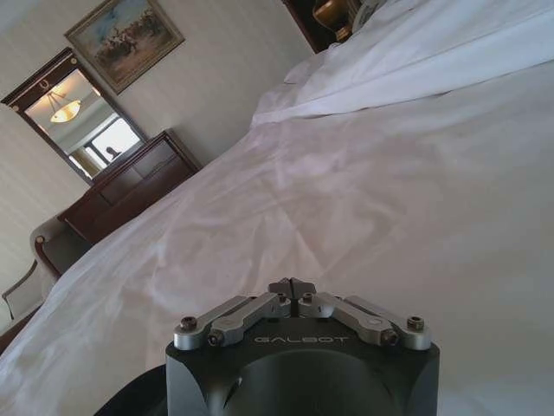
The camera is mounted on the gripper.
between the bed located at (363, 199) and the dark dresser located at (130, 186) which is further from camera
The dark dresser is deeper.
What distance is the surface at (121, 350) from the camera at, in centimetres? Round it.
Approximately 46 cm.
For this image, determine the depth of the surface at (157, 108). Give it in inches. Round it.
It's roughly 125 in from the lens.
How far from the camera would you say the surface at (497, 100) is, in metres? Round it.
Looks like 0.33 m.
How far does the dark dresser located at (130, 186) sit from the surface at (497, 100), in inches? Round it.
About 115 in, straight-line.
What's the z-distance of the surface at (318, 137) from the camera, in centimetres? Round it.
62 cm from the camera.
